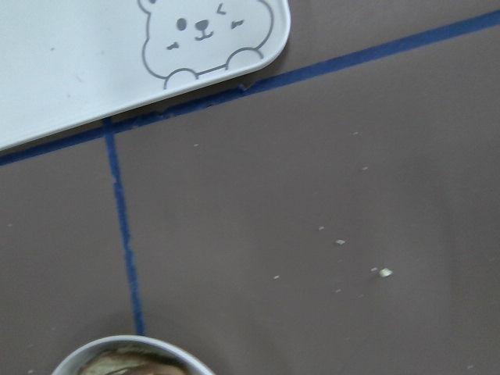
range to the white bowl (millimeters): 296
